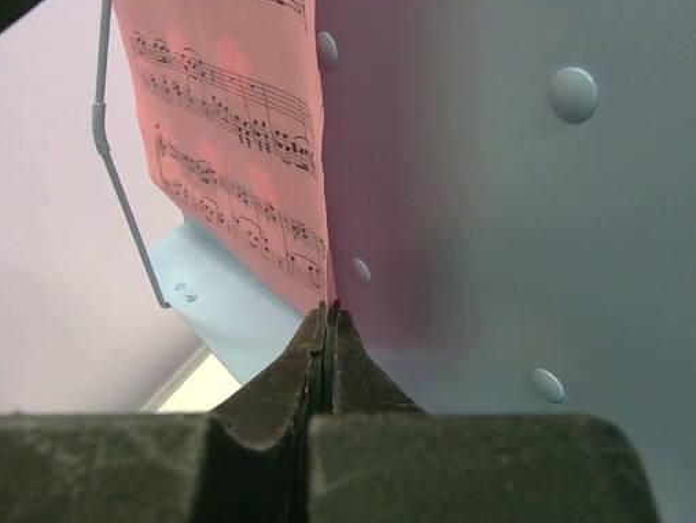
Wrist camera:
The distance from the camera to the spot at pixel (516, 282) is 4.3 in.
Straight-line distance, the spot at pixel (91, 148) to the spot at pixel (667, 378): 27.4 in.
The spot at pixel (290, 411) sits 3.2 in from the camera.
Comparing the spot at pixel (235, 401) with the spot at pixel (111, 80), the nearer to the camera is the spot at pixel (235, 401).
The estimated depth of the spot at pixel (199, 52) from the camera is 7.0 in.
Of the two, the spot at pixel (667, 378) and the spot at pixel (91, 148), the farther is the spot at pixel (91, 148).
